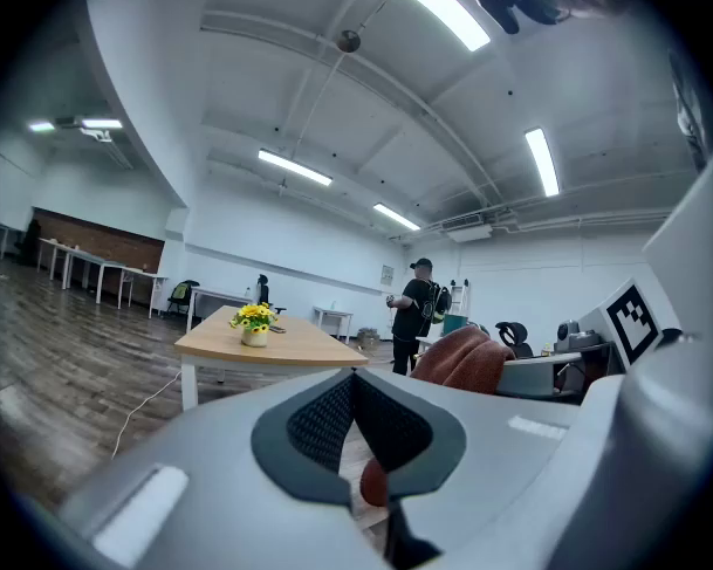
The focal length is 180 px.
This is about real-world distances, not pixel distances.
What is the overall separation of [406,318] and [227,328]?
1824mm

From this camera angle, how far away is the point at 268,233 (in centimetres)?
347.3

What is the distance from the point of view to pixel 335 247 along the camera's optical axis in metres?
4.26

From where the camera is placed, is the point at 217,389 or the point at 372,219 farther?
the point at 372,219

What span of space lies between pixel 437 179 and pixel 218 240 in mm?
4450

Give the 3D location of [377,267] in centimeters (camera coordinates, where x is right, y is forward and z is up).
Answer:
(59.3, 492.4, 49.5)

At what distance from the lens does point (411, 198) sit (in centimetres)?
357.6

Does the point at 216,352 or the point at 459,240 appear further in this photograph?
the point at 459,240

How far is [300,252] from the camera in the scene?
3.85 m

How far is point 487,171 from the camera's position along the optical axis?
7.612 feet

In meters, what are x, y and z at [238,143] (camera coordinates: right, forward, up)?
(-2.091, 2.250, 2.517)

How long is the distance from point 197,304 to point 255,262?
1.50 meters

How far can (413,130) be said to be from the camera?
199.6 centimetres

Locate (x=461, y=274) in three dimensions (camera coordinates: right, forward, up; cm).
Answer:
(253.6, 389.9, 24.7)

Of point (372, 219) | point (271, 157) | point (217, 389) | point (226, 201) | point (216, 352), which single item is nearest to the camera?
point (216, 352)

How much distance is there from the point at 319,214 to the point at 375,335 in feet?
11.24

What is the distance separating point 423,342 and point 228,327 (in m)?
1.75

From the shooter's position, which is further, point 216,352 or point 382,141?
point 382,141

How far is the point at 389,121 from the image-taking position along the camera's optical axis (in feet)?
6.33

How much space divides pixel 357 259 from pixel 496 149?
3.72m

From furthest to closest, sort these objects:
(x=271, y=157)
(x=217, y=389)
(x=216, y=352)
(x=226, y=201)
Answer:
1. (x=226, y=201)
2. (x=271, y=157)
3. (x=217, y=389)
4. (x=216, y=352)

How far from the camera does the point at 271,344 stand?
0.74m

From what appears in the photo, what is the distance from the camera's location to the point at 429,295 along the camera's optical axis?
81.00 inches
